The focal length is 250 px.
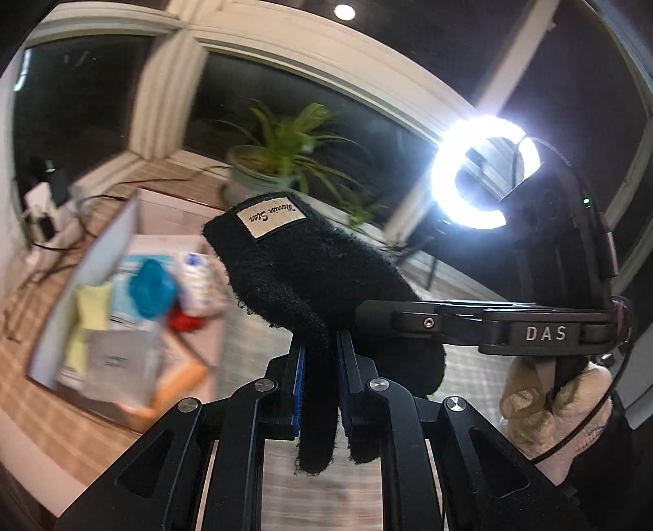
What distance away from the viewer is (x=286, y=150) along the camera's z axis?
44.9 cm

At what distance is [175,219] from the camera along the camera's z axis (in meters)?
0.333

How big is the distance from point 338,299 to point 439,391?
40.9cm

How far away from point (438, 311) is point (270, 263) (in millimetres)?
82

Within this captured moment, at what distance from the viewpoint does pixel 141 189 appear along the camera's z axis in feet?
0.933

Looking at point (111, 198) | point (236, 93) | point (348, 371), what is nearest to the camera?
point (348, 371)

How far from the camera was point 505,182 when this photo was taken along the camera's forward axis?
0.501 m

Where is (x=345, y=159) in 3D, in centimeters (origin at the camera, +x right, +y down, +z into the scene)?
(5.9, -27.4, 57.3)

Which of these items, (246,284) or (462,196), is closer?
(246,284)

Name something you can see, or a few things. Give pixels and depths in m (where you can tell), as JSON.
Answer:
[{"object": "beige glove", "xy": [559, 409]}, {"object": "black fuzzy glove", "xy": [310, 278], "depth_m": 0.128}, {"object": "open box", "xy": [94, 266]}, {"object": "ring light", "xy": [486, 176]}]

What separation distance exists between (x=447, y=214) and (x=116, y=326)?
0.608 m

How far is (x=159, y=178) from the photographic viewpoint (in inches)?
18.49

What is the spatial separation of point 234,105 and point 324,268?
572 mm

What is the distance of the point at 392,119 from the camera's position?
48.4 cm

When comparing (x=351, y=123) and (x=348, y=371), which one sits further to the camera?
(x=351, y=123)

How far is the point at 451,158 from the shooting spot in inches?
15.39

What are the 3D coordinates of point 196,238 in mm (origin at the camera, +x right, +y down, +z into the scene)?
(-177, -47, 323)

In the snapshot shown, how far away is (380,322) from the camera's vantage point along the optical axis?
0.119 metres
